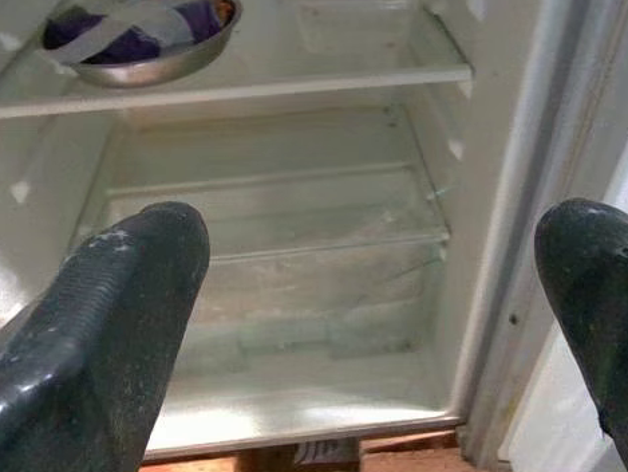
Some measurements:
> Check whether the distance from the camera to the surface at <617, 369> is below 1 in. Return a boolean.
false
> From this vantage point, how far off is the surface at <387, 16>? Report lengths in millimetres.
Estimated at 427 mm.
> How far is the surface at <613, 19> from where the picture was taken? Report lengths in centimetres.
It's roughly 25.5 cm from the lens.
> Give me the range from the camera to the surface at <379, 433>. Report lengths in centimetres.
Estimated at 66.8 cm.
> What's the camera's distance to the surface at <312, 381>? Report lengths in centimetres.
It's 69.0 cm away.
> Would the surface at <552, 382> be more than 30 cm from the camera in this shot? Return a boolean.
true
